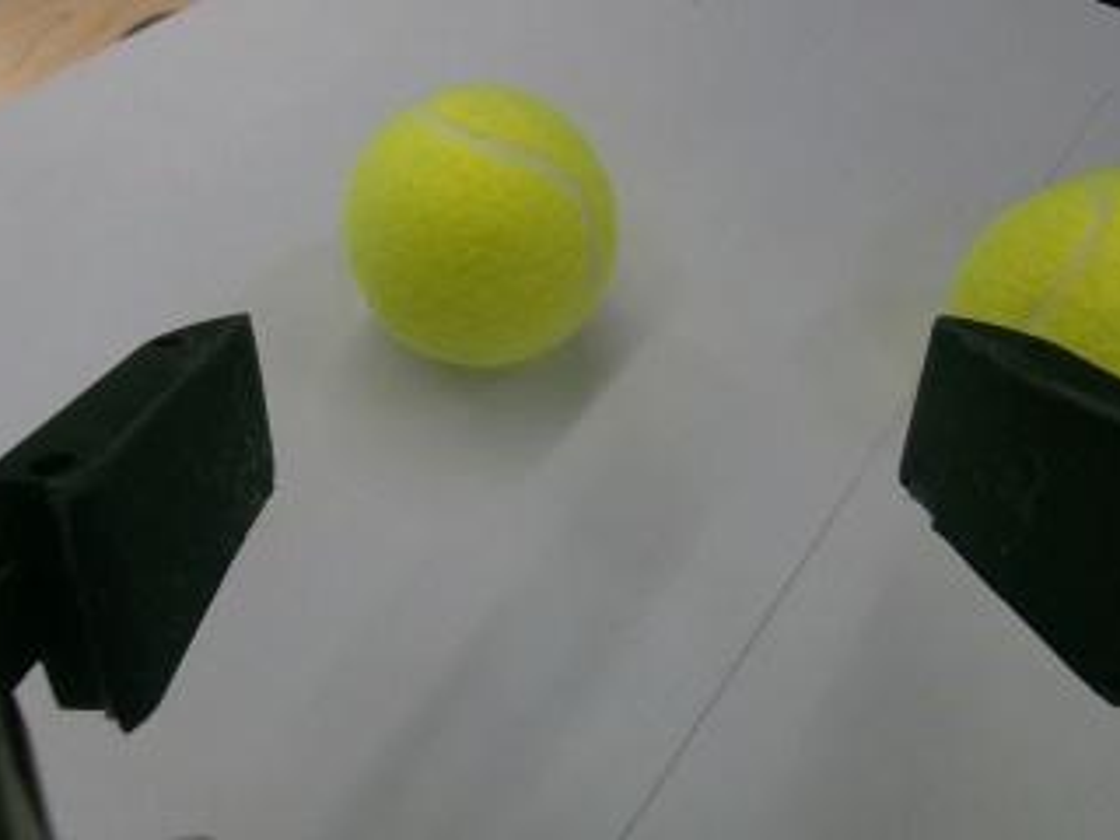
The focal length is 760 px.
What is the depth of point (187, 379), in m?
0.080
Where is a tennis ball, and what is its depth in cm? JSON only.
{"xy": [481, 215], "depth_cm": 15.8}
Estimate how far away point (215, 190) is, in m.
0.241
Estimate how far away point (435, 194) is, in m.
0.158
